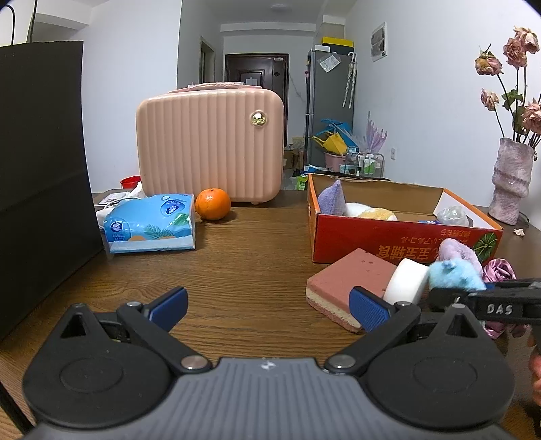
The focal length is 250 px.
range delta the surface at (337, 51) minus the blue tissue pack @ (150, 223): 211.3 centimeters
range delta the surface at (101, 161) minus the surface at (460, 297): 236.5 centimeters
range delta the surface at (350, 16) minus the wooden table @ (243, 264): 201.0 centimeters
range delta the surface at (417, 70) minus the surface at (164, 245): 87.9 centimeters
range delta the surface at (114, 116) minus the pink ribbed case @ (210, 145): 185.3 centimeters
d(the blue tissue pack @ (150, 223), the pink ribbed case @ (210, 145)): 20.5 centimeters
3D dist the surface at (164, 245) to the wooden table @ (243, 264): 11.7 centimeters
3D distance between the surface at (114, 116) and the surface at (460, 297): 317.9 centimeters
